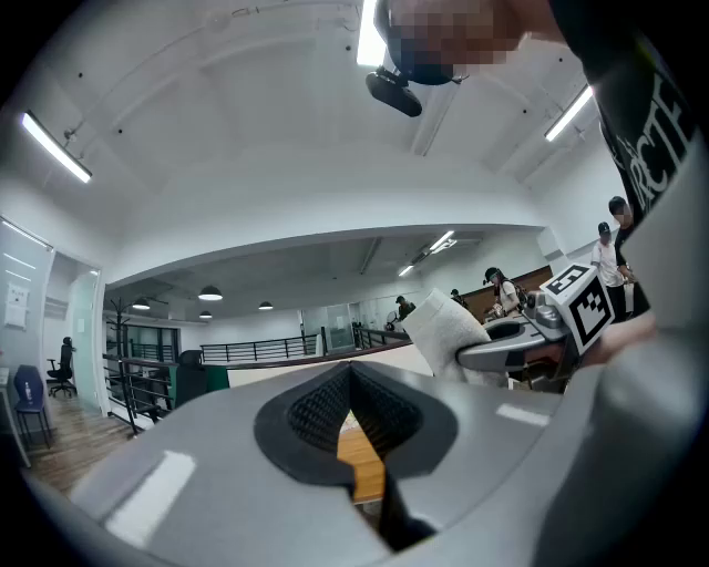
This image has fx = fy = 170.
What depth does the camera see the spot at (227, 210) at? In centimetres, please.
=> Roughly 152.8 centimetres.
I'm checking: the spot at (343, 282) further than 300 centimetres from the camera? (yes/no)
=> Yes.
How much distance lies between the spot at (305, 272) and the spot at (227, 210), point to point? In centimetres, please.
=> Roughly 467.3 centimetres.
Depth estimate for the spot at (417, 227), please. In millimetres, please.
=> Roughly 1743 millimetres.
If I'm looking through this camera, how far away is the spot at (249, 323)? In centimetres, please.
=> Roughly 671.6 centimetres.
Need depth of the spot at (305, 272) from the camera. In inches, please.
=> Roughly 242.5 inches.
